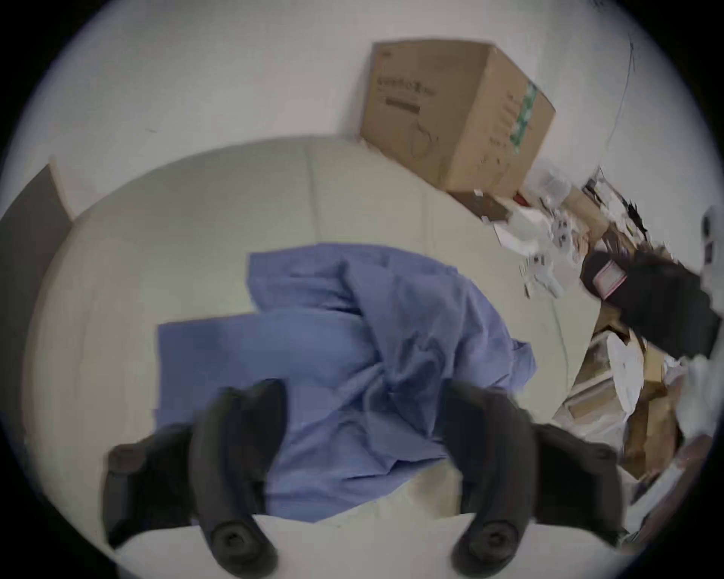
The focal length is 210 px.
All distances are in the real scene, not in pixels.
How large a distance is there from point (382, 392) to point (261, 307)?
17.8 cm

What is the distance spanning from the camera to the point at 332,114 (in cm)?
74.2

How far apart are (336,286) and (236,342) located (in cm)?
14.6

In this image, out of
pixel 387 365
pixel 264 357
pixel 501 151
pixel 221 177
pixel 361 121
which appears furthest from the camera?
pixel 361 121

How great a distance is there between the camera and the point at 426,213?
0.47 metres

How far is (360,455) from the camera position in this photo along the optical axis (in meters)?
0.16

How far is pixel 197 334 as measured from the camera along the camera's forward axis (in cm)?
21.4

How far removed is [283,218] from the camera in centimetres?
36.9

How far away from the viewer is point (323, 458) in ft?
0.52

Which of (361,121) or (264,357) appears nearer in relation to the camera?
(264,357)

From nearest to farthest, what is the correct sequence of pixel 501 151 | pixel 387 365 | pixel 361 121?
pixel 387 365, pixel 501 151, pixel 361 121

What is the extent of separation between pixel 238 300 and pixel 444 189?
0.62m

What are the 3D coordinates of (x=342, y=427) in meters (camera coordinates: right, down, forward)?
(-0.019, 0.135, 0.183)

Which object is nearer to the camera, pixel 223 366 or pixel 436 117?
pixel 223 366

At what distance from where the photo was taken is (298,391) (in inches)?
7.84

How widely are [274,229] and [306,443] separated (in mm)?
328

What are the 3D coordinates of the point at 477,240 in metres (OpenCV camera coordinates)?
(0.267, -0.116, 0.444)

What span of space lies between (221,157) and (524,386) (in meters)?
1.02

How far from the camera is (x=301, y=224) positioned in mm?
365

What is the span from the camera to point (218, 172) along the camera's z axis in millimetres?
472

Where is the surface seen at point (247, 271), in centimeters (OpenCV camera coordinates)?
(-16.7, -2.7, 28.5)

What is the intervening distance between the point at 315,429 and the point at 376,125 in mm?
1011

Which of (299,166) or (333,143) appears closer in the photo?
(299,166)
